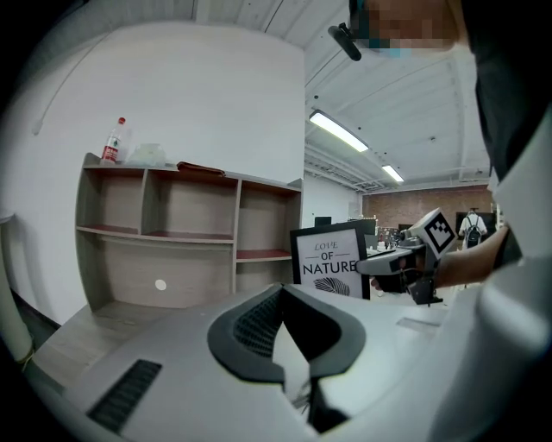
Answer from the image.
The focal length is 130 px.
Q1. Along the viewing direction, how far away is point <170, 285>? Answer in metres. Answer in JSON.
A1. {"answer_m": 0.424}

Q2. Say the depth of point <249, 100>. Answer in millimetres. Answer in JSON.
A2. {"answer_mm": 553}

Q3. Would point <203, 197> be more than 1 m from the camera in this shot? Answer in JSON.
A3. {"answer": false}

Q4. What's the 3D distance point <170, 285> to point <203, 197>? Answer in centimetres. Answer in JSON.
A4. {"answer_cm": 40.5}

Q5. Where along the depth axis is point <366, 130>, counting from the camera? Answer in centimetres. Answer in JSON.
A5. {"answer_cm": 198.7}

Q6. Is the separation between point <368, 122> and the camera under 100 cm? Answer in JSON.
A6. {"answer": false}

